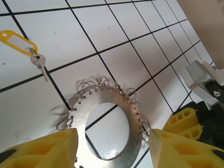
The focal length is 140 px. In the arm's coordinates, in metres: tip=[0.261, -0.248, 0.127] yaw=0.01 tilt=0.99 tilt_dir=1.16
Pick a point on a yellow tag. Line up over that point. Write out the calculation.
Yellow tag: pixel (16, 41)
Where the gripper would land: (66, 139)
Gap right in the picture ≈ -0.088 m
Gap up in the picture ≈ 0.125 m
Picture right, in the arm's axes = (cos(yaw), sin(yaw)) = (cos(0.01), sin(0.01)) = (1.000, 0.010)
Picture up, in the arm's axes = (-sin(yaw), cos(yaw)) = (-0.010, 1.000)
Move = gap right × picture right + gap up × picture up = -0.088 × (1.000, 0.010) + 0.125 × (-0.010, 1.000) = (-0.089, 0.124) m
New position = tip + move = (0.261, -0.248) + (-0.089, 0.124) = (0.172, -0.124) m
Length of the move = √((-0.089)² + 0.124²) = 0.153 m
Lined up before the move (within 0.02 m)? 0.153 ≥ 0.02, so no
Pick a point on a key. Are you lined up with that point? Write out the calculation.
Key: pixel (39, 63)
Where the gripper would land: (66, 139)
Gap right in the picture ≈ -0.053 m
Gap up in the picture ≈ 0.101 m
Picture right, in the arm's axes = (cos(yaw), sin(yaw)) = (cos(0.01), sin(0.01)) = (1.000, 0.010)
Picture up, in the arm's axes = (-sin(yaw), cos(yaw)) = (-0.010, 1.000)
Move = gap right × picture right + gap up × picture up = -0.053 × (1.000, 0.010) + 0.101 × (-0.010, 1.000) = (-0.054, 0.100) m
New position = tip + move = (0.261, -0.248) + (-0.054, 0.100) = (0.207, -0.148) m
Length of the move = √((-0.054)² + 0.100²) = 0.114 m
Lined up (within 0.02 m)? 0.114 ≥ 0.02, so no
